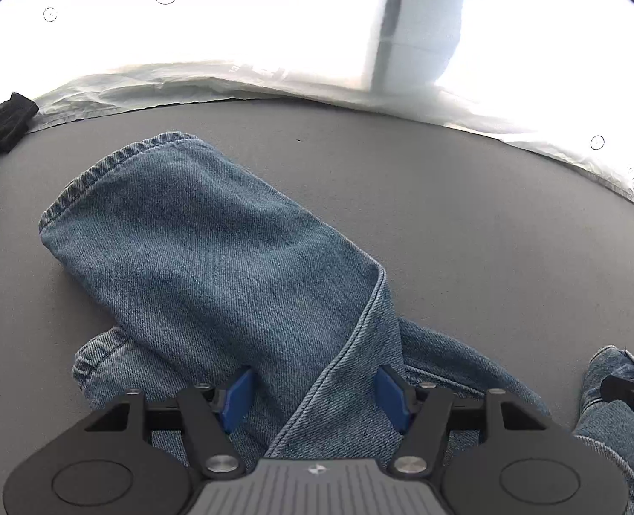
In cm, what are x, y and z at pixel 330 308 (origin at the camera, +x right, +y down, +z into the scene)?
(0.7, 2.5, 15.5)

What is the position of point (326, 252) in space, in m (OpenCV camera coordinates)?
(0.005, -0.003, 0.174)

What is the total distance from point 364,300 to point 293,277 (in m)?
0.037

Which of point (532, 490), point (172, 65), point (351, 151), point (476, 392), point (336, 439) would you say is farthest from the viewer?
point (172, 65)

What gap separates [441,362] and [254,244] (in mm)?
120

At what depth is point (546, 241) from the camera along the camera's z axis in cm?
23.3

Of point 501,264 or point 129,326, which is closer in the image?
point 129,326

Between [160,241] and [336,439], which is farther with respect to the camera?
[160,241]

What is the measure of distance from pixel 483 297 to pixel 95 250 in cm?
24.5

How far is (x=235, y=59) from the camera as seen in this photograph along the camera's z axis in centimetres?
31.1

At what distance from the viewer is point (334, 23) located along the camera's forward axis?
0.259m

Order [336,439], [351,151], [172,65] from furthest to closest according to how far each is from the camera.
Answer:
[172,65]
[351,151]
[336,439]

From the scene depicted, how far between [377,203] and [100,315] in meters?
0.211

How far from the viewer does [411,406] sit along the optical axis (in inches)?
3.55

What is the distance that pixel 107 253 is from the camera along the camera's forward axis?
15.0 centimetres

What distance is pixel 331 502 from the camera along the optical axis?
45 mm

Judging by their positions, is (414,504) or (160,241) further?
(160,241)

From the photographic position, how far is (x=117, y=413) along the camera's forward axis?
0.075 m

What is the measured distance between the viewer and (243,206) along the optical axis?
0.180m

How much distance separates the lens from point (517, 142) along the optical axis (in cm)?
30.9

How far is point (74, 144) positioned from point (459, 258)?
0.426 m

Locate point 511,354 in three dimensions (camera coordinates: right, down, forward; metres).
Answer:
(0.127, 0.059, 0.173)

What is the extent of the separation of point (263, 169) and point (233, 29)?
0.190 metres
